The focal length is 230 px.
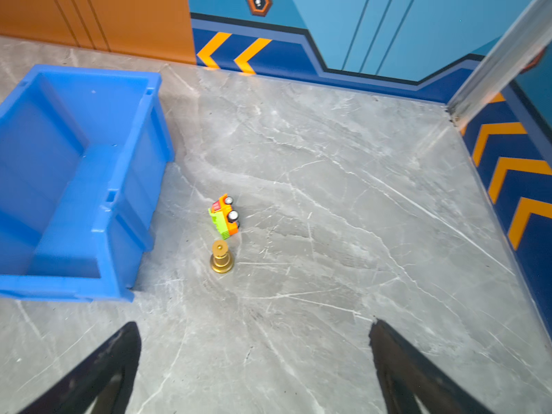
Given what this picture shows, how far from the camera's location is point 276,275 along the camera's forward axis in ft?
0.959

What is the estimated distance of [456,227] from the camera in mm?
366

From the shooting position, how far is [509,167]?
44.3cm

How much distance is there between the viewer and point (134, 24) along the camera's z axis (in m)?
0.451

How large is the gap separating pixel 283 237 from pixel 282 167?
4.47 inches

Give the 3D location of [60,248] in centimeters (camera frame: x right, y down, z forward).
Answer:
(-26.5, 4.8, 26.4)

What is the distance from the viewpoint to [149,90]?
259 mm

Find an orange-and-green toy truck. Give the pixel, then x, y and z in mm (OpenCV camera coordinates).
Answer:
(225,215), at (-66, 9, 293)

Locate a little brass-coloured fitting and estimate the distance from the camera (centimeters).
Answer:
[222,258], 25.4 centimeters

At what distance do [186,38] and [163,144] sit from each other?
0.981ft

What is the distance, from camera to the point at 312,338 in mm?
266

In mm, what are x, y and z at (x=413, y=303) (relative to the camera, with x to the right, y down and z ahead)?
(165, 109, 302)

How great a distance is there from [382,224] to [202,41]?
0.485m

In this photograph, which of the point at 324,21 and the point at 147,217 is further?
the point at 324,21

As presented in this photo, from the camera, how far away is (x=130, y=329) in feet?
0.280

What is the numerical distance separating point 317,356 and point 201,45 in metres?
0.564

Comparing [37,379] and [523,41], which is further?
[523,41]

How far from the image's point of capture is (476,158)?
50.7 centimetres

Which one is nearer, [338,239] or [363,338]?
[363,338]
